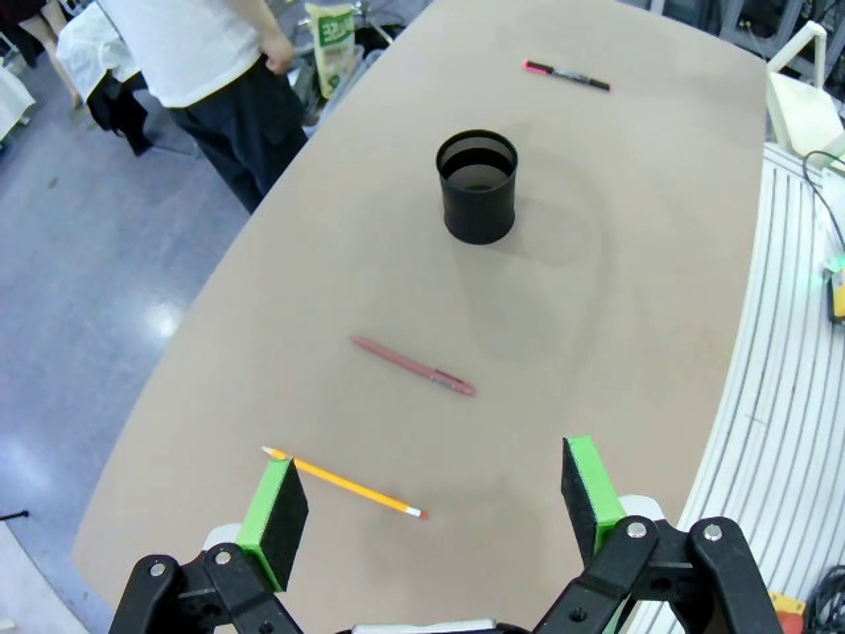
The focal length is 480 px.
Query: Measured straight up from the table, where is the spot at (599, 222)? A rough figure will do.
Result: 0.00 m
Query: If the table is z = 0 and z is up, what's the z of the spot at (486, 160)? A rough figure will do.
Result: 0.06 m
